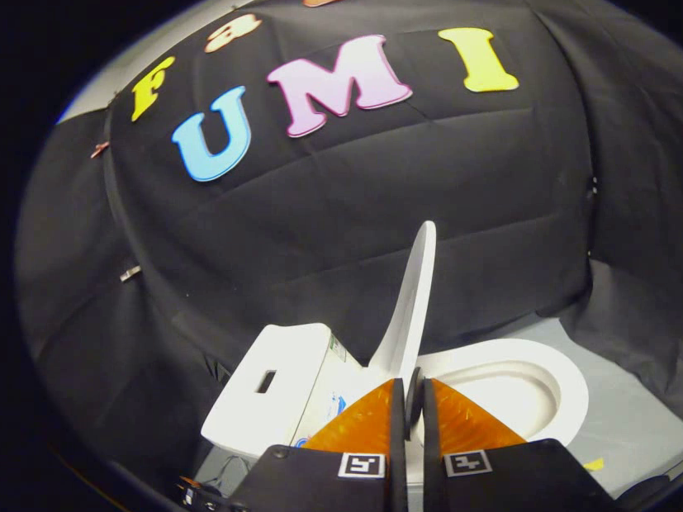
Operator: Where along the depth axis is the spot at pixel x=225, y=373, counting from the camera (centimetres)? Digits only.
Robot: 116.2
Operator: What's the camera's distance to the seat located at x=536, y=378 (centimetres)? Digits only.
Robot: 37.1
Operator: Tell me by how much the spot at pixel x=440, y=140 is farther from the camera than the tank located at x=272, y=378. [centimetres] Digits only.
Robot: 14.1
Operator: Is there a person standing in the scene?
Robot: No, nobody is visible.
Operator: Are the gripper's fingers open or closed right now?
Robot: Closed, or very nearly so.
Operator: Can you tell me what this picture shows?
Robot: A gripper with orange fingers is in front of a white toilet with its lid raised, with colourful letters on a black cloth backdrop behind it.
